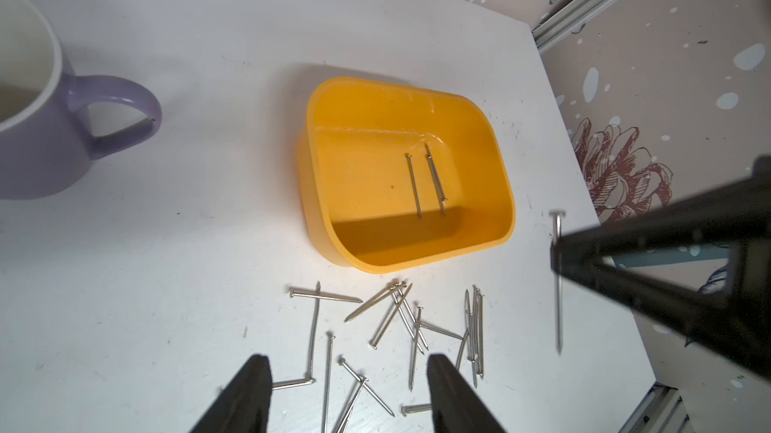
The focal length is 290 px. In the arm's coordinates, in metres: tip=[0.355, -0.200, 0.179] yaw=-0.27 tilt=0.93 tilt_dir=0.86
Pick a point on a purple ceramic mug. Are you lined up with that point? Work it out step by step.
Purple ceramic mug: at (23, 151)
Spot straight below the gripper: (249, 336)
Error right in the image ≈ -0.124 m
Error up in the image ≈ 0.081 m
Image right, in the arm's axes = (cos(yaw), sin(yaw)) = (cos(-0.27), sin(-0.27)) = (0.964, -0.267)
Image up, in the arm's axes = (-sin(yaw), cos(yaw)) = (0.267, 0.964)
Move = error right · image right + error up · image up = -0.124 · (0.964, -0.267) + 0.081 · (0.267, 0.964) = (-0.098, 0.111) m
Goal = tip + move = (0.355, -0.200) + (-0.098, 0.111) = (0.257, -0.089) m
Length of the move = √((-0.098)² + 0.111²) = 0.148 m
Lined up (within 0.02 m)? 0.148 ≥ 0.02, so no
